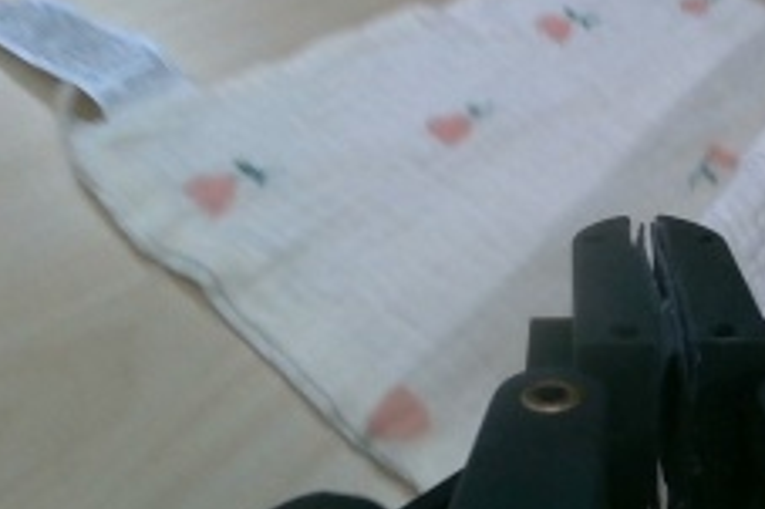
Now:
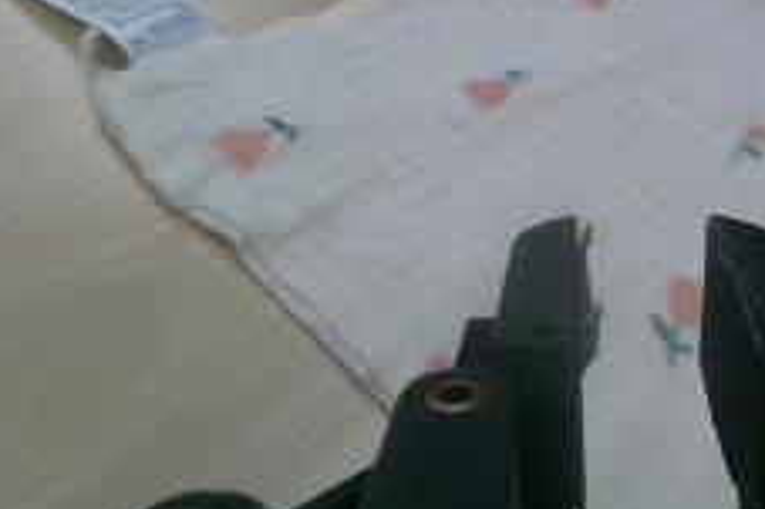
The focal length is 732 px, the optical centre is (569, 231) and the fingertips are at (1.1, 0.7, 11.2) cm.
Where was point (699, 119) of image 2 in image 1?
[658, 146]
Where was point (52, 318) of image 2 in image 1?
[32, 369]
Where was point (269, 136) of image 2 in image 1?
[237, 180]
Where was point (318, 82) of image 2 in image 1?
[287, 126]
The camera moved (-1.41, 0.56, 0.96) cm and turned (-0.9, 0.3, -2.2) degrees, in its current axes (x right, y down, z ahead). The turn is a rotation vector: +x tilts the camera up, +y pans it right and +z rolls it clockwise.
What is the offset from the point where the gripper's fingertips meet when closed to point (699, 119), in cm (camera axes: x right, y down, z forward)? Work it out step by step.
In image 1: (658, 146)
Lens distortion: small
With the camera's turn undone = (658, 146) rotated by (0.9, -0.3, 2.2) degrees = (658, 138)
Shift in x = 658 - 699 = -41 px
Pixels from centre = 658 - 569 = 89 px
Depth = (focal length * move right - pixels from centre * move ahead) / shift = (732 * (-1.41) - 89 * 0.96) / (-41) = (-1032.12 - 85.44) / (-41) = -1117.56 / (-41) = 27.3 cm
Right of the camera = (x - centre x) * depth / focal length = (699 - 569) * 27.3 / 732 = 4.8 cm
Down from the camera = (y - centre y) * depth / focal length = (119 - 231) * 27.3 / 732 = -4.2 cm
Offset = (right, down, depth) - fingertips = (4.8, -4.2, 27.3) - (1.1, 0.7, 11.2) = (3.7, -4.9, 16.1) cm
Is that point where the fingertips would close? no
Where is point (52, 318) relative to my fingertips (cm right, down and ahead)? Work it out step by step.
In image 1: (32, 369)
Lens distortion: small
With the camera's turn undone = (32, 369) rotated by (0.9, -0.3, 2.2) degrees = (23, 337)
Shift in x = 23 - 52 = -29 px
Pixels from centre = 23 - 569 = -546 px
Depth = (focal length * move right - pixels from centre * move ahead) / shift = (732 * (-1.41) - (-546) * 0.96) / (-29) = (-1032.12 - (-524.16)) / (-29) = -507.96 / (-29) = 17.5 cm
Right of the camera = (x - centre x) * depth / focal length = (52 - 569) * 17.5 / 732 = -12.4 cm
Down from the camera = (y - centre y) * depth / focal length = (318 - 231) * 17.5 / 732 = 2.1 cm
Offset = (right, down, depth) - fingertips = (-12.4, 2.1, 17.5) - (1.1, 0.7, 11.2) = (-13.5, 1.4, 6.3) cm
Is that point where the fingertips would close? no
